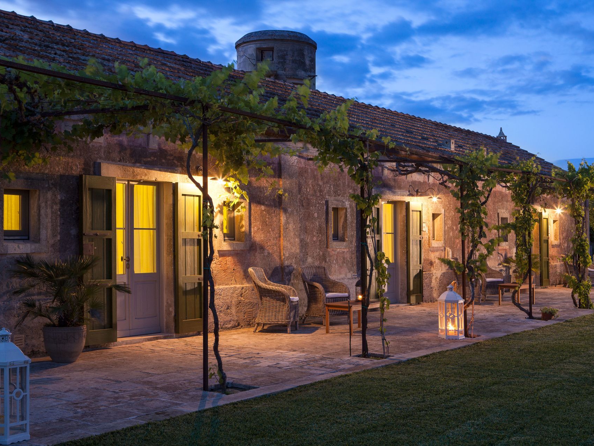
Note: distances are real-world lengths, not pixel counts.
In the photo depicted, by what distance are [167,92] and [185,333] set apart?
4.19 metres

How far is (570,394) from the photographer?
5475 mm

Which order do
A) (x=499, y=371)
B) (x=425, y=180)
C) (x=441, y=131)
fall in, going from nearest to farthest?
(x=499, y=371), (x=425, y=180), (x=441, y=131)

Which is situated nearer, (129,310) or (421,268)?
(129,310)

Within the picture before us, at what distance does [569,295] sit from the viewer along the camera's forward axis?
15.0 metres

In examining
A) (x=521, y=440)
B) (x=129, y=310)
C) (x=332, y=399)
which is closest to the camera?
(x=521, y=440)

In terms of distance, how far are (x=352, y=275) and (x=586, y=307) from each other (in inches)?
170

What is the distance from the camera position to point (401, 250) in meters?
13.2

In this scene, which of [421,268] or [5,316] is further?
[421,268]

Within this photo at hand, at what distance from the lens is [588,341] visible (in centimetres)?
832

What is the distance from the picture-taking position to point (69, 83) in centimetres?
593

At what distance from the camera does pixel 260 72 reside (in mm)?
5951

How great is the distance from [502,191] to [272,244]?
26.8 feet

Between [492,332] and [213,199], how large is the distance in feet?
13.9

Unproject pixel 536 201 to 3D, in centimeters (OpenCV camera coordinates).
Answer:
(616, -54, 1736)

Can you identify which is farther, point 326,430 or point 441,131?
point 441,131

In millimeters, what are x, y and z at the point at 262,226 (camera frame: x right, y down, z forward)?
(-508, 54, 10103)

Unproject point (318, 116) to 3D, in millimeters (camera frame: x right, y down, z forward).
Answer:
(378, -1855, 11847)

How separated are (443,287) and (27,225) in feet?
29.9

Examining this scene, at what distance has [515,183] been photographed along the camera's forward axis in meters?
11.3

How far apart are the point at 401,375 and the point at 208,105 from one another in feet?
9.90

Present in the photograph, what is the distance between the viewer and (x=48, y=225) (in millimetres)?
7500

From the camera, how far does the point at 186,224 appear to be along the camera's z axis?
29.8ft
